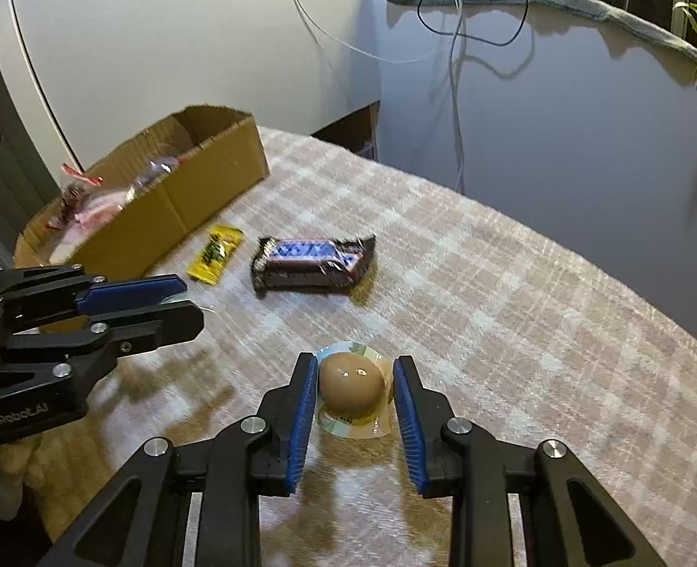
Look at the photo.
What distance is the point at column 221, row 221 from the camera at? 258 millimeters from the camera.
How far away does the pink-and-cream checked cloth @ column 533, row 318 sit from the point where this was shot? About 169 millimeters.
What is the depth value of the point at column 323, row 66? I'd estimate 528 millimeters.
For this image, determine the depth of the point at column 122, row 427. It's 152 millimeters away.
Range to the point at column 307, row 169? It's about 285 millimeters away.
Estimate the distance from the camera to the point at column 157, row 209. I'd say 209 millimeters.
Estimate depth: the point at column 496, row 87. I'd estimate 472 millimeters.
